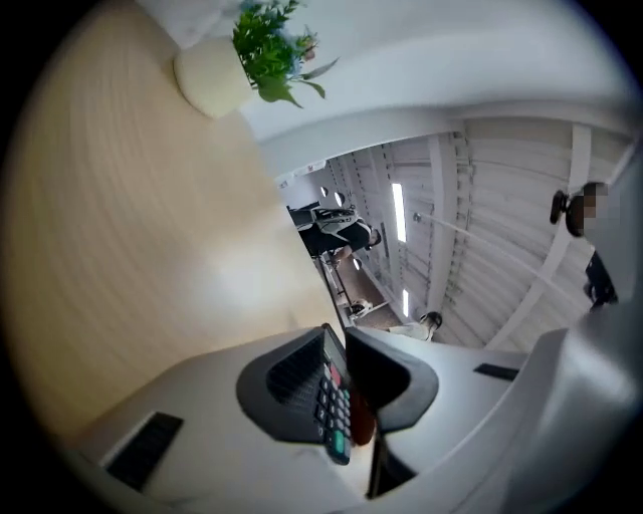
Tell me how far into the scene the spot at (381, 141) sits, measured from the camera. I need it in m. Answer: The spot at (381, 141) sits about 1.06 metres away.
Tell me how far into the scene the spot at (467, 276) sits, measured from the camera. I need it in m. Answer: The spot at (467, 276) sits about 2.16 metres away.
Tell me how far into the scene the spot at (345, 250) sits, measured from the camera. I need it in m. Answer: The spot at (345, 250) sits about 1.47 metres away.
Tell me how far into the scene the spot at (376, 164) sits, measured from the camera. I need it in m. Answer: The spot at (376, 164) sits about 3.09 metres away.
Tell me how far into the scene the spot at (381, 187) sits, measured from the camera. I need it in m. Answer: The spot at (381, 187) sits about 3.37 metres away.
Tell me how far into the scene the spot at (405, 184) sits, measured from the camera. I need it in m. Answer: The spot at (405, 184) sits about 2.84 metres away.
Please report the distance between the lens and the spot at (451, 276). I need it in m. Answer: Somewhere near 2.58 metres.
